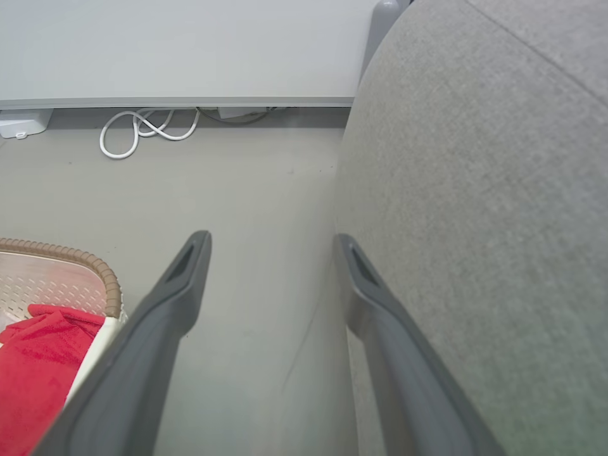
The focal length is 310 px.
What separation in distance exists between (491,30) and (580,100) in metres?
0.068

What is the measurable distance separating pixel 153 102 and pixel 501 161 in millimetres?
616

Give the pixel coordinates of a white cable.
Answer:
[143, 130]

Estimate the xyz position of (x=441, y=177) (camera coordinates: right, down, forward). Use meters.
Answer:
(0.060, -0.023, 0.142)

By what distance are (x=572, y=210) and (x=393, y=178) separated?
0.097m

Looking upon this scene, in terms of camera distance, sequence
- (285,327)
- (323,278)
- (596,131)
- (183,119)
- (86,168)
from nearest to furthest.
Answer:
(596,131), (285,327), (323,278), (86,168), (183,119)

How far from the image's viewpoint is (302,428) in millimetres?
324

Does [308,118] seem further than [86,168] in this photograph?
Yes

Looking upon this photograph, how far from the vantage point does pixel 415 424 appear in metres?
0.056

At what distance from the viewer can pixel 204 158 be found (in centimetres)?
58.0

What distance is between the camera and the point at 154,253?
17.29 inches

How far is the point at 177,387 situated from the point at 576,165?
382mm

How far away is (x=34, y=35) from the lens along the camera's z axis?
1.486 ft

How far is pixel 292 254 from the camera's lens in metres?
0.458

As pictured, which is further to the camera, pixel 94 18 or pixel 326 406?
pixel 94 18

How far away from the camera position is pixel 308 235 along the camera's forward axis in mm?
483

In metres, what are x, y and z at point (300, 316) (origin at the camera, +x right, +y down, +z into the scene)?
(-0.006, 0.114, 0.400)

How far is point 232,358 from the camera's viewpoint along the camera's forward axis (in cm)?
36.0
